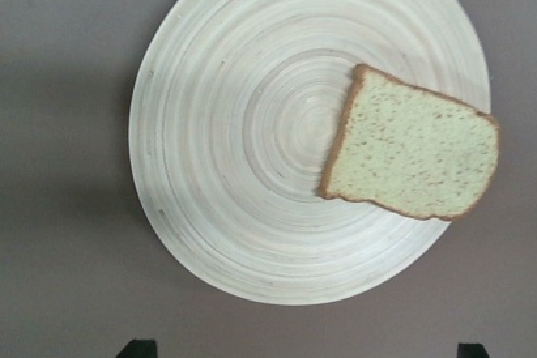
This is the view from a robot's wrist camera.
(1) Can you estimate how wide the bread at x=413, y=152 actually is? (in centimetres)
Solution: ~14.2 cm
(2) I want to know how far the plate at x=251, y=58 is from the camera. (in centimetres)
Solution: ~38.1 cm
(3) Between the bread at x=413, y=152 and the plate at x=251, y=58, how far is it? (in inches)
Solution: ~6.0 in
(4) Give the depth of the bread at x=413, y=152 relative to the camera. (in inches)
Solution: ~16.8 in
